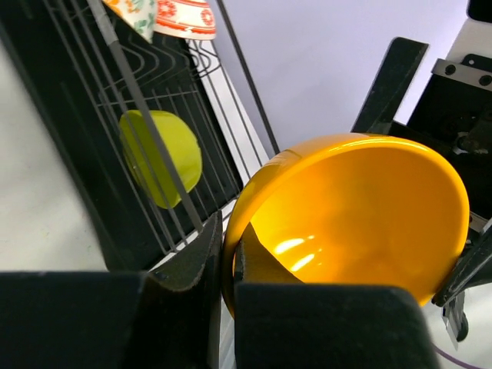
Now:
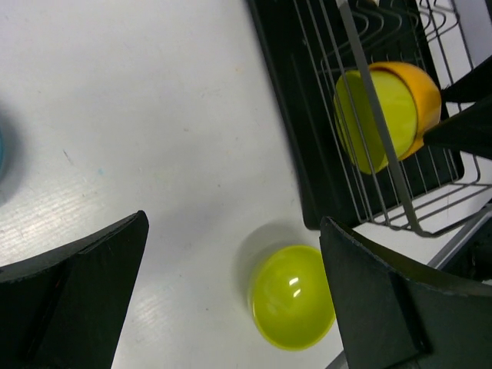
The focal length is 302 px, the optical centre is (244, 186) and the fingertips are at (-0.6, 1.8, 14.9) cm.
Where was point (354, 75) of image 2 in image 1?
[135, 114]
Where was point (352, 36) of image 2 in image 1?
[126, 73]
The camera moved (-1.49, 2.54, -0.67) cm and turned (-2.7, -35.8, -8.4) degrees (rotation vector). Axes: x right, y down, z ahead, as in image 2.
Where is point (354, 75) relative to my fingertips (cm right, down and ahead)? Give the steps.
Match in image 1: (135, 114)
Lens distortion: small
Corrected for the turn = (135, 114) rotated by (2.7, 35.8, 8.4) degrees = (343, 98)
Shift in y = 98 - 75 = 23 px
Pixels from centre = 98 - 186 = -88 px
Depth = (focal length * move down - pixels from centre * move ahead) / shift = (302 * 2.54 - (-88) * (-0.67)) / 23 = (767.08 - 58.96) / 23 = 708.12 / 23 = 30.8 cm
Right of the camera = (x - centre x) * depth / focal length = (354 - 244) * 30.8 / 302 = 11.2 cm
Down from the camera = (y - centre y) * depth / focal length = (75 - 186) * 30.8 / 302 = -11.3 cm
Offset = (right, down, depth) - fingertips = (11.2, -11.3, 30.8) - (-0.6, 1.8, 14.9) = (11.8, -13.1, 15.9) cm
Between the fingers? no
